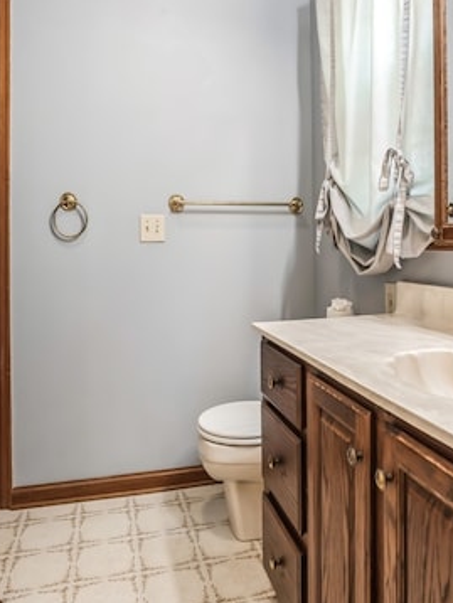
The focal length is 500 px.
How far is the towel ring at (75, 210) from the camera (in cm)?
212.1
